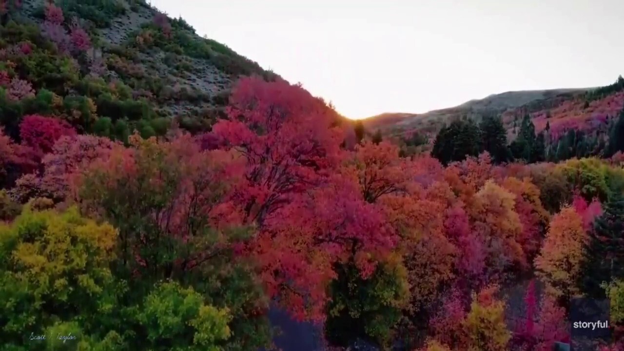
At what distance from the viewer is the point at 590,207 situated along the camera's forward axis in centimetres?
5862

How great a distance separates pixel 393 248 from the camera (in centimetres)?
3503

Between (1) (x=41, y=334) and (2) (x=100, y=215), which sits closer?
(1) (x=41, y=334)

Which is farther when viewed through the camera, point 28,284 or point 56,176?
point 56,176

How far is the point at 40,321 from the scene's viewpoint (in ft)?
57.5

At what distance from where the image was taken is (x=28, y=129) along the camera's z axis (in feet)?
152

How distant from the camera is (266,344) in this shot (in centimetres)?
2353

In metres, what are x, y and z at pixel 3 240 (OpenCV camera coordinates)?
(-11.15, 2.33, 17.88)

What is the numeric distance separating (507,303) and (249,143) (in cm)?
3127

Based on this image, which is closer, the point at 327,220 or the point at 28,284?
the point at 28,284

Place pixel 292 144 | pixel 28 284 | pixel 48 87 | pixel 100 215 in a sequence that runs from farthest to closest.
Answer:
1. pixel 48 87
2. pixel 292 144
3. pixel 100 215
4. pixel 28 284

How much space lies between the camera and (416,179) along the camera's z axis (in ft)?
182

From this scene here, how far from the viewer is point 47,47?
7475cm

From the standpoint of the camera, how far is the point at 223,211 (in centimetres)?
2366

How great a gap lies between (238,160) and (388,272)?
494 inches

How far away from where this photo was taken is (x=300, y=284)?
27.8 meters

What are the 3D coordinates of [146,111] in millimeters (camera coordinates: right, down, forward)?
(-22311, -8642, 66750)

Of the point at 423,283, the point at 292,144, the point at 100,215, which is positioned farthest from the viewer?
the point at 423,283

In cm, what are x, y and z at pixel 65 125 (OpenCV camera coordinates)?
(-2540, -519, 5094)

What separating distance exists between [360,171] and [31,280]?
24.6m

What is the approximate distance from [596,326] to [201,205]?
33.7 metres

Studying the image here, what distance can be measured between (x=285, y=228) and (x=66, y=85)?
4802 cm

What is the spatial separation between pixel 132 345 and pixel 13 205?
18.9 meters
